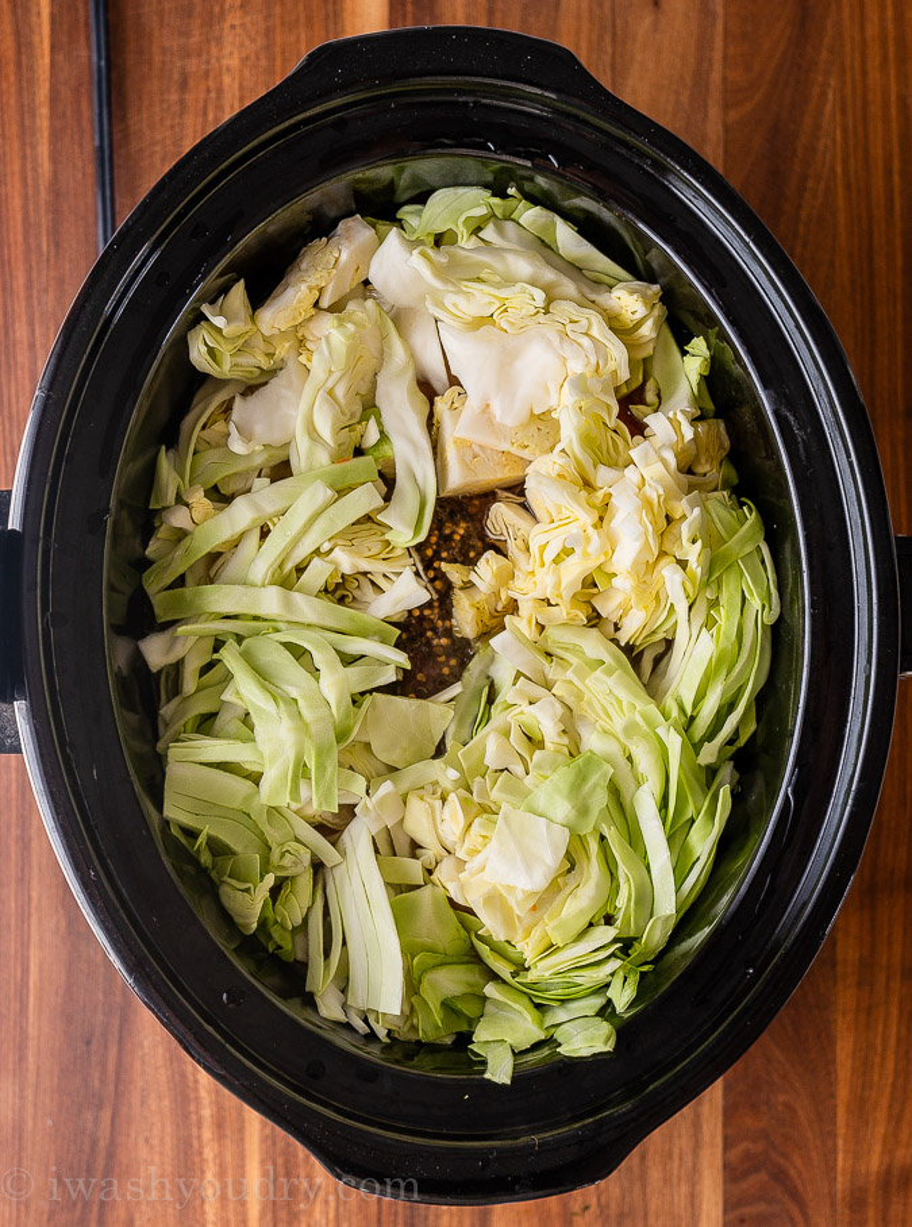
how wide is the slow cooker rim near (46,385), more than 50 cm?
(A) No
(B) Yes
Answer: A
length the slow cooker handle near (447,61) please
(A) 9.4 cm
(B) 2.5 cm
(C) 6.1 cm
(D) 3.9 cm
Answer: A
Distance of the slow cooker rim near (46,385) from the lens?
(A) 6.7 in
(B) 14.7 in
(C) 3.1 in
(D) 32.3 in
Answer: B
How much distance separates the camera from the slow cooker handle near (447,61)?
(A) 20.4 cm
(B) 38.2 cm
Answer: B
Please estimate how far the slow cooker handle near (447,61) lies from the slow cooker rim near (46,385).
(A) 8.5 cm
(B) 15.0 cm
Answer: B
